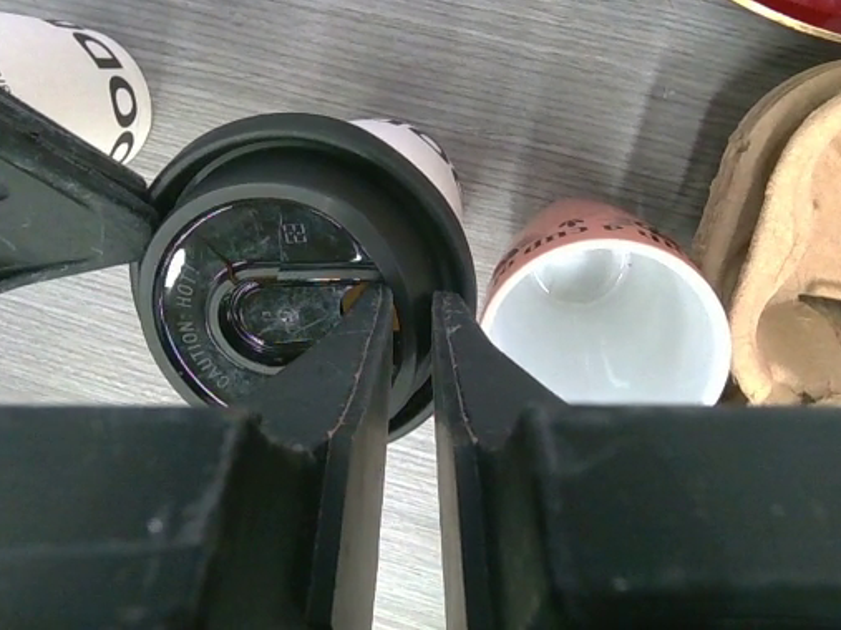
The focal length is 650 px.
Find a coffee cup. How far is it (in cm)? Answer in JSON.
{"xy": [602, 307], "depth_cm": 25.2}
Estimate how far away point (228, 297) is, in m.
0.150
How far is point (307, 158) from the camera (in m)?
0.144
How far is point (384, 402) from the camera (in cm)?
12.4
